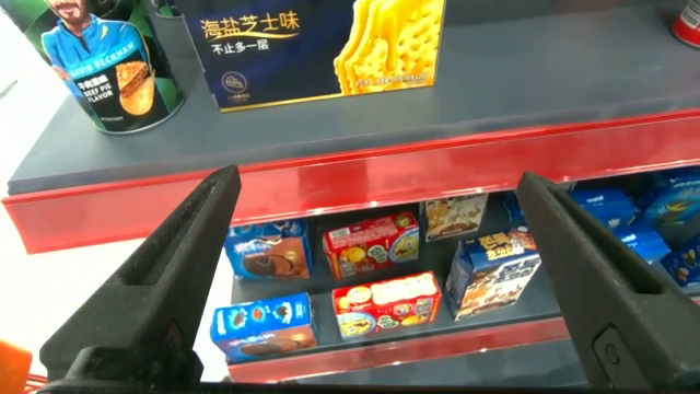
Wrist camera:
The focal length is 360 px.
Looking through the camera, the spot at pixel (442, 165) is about 20.6 cm away.
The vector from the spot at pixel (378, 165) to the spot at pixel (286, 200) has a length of 5.7 cm.
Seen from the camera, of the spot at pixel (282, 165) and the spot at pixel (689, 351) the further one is the spot at pixel (282, 165).
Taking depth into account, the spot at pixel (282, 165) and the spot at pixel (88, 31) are 11.7 cm apart.
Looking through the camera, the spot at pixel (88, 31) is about 17.8 cm away.
